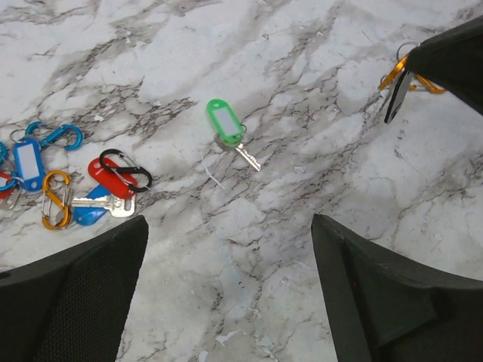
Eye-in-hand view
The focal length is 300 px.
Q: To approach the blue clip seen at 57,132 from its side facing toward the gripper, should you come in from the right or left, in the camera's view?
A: right
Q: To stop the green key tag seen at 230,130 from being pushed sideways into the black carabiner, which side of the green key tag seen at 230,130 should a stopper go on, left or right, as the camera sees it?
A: left
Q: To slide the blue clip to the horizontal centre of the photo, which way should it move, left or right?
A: right
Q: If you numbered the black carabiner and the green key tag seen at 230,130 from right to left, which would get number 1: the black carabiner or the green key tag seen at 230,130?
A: the green key tag
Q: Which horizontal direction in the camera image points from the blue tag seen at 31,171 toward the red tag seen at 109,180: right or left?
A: right
